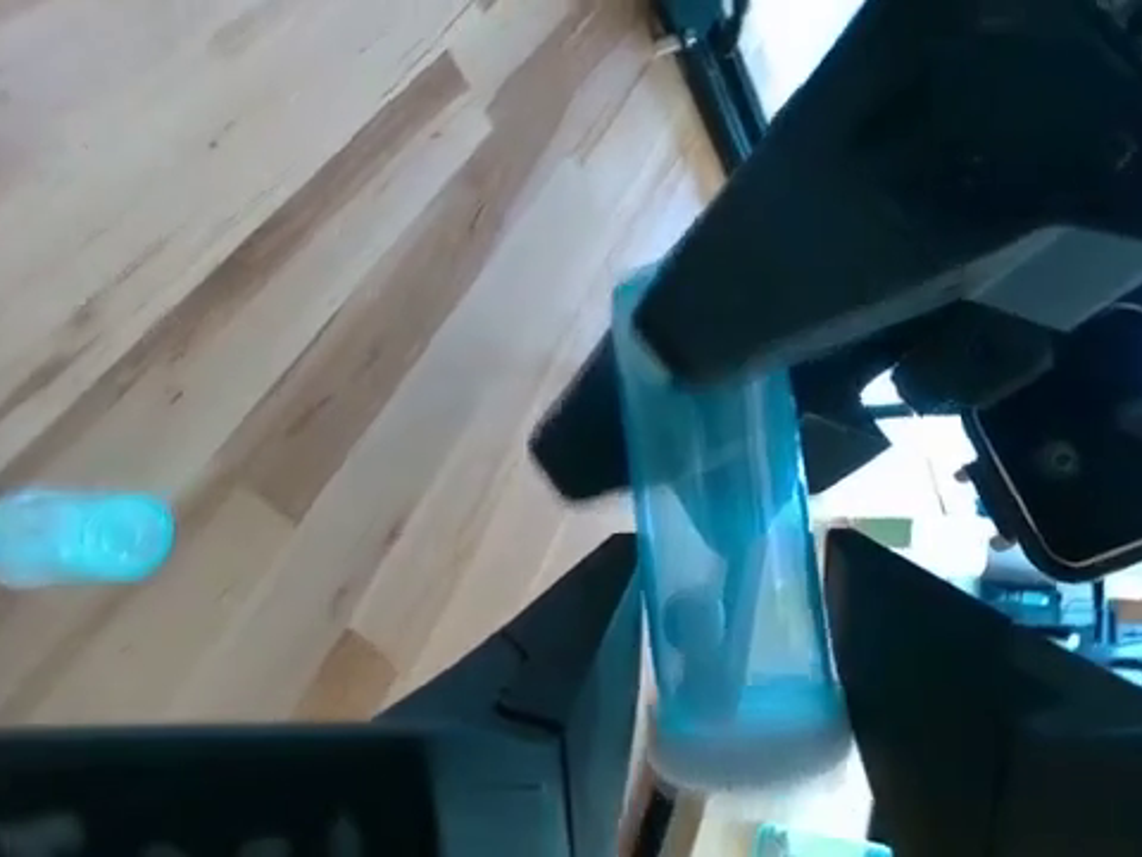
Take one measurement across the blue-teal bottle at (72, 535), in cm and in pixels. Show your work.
Actual size ≈ 2.4 cm
Opposite edges: (72, 491), (72, 584)
Size in pixels = 584 - 491 = 93 px
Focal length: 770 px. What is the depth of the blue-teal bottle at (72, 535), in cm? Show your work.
Depth = focal length * actual size / size in pixels = 770 * 2.4 / 93 = 19.9 cm
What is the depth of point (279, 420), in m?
0.303
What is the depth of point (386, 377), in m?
0.347
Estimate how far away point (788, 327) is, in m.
0.085
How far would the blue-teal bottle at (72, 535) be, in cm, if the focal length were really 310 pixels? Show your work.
Depth = focal length * actual size / size in pixels = 310 * 2.4 / 93 = 8.0 cm
